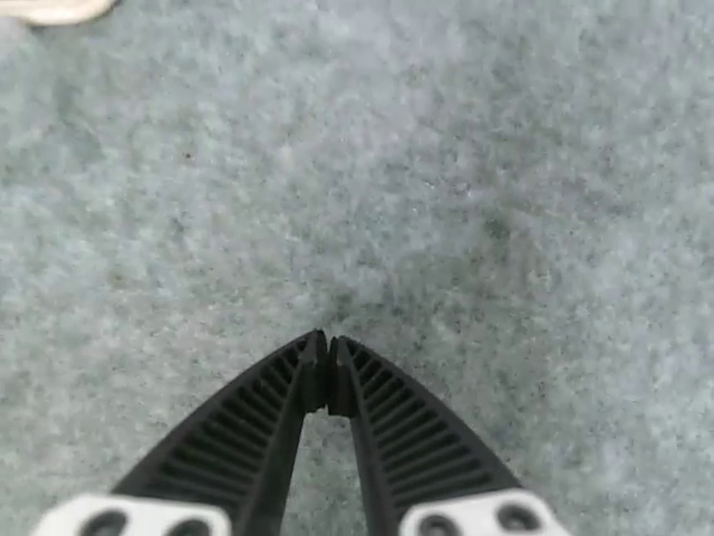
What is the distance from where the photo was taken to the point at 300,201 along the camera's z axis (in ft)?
0.502

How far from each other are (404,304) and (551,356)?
0.047 metres

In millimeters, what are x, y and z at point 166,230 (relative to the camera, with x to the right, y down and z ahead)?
(-54, -9, 150)

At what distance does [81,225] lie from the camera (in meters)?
0.149

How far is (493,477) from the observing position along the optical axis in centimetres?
8.2

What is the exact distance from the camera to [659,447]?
0.495ft

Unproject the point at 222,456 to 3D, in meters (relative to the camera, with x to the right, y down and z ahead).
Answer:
(-0.022, 0.033, 0.087)

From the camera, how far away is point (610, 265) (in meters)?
0.158

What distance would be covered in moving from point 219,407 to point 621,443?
0.397 feet

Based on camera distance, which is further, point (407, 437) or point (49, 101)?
point (49, 101)

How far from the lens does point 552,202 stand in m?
0.159

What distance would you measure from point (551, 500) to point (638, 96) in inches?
5.09

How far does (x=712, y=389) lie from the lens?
0.154 metres

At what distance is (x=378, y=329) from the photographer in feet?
0.491

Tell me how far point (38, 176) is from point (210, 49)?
0.064 m

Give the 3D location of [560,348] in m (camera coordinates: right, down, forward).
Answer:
(0.063, 0.026, 0.153)

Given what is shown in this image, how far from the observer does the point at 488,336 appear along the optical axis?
0.152 metres

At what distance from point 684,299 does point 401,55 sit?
0.117 metres

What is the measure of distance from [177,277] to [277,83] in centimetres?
6.7

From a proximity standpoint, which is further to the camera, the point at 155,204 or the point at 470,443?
the point at 155,204
